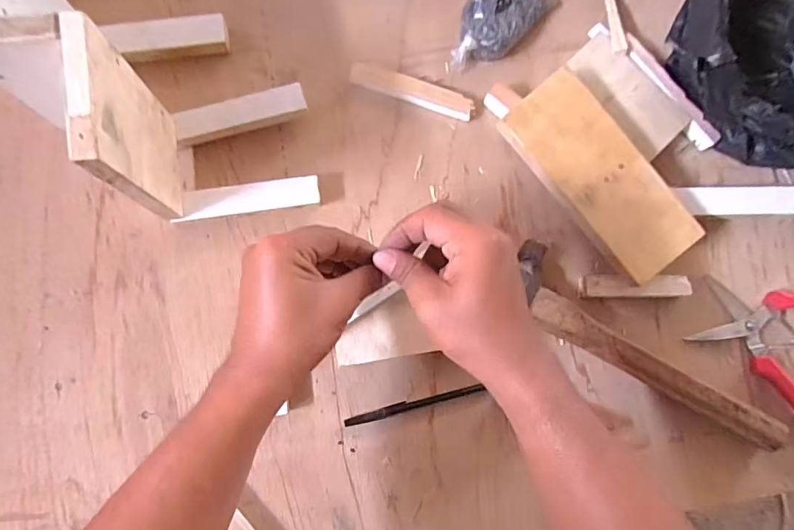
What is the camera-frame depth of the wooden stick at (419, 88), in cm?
46.9
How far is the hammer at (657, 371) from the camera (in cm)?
46.0
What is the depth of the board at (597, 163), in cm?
44.5
